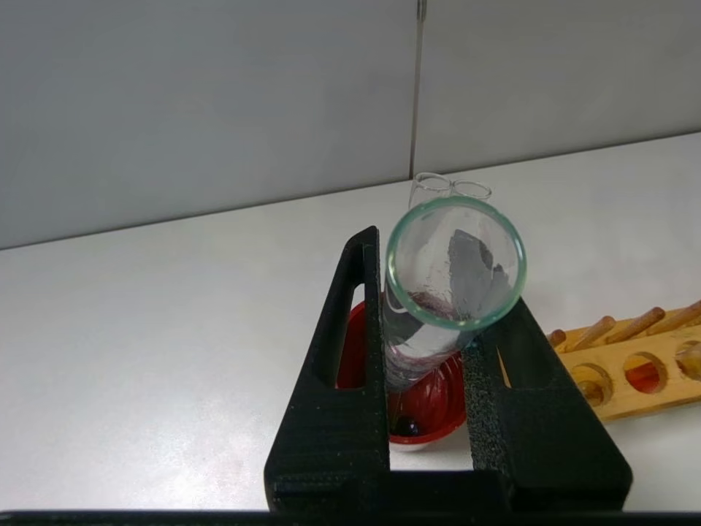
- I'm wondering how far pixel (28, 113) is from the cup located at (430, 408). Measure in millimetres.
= 309
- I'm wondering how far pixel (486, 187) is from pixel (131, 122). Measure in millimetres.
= 277
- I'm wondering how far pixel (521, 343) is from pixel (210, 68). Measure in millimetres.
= 257
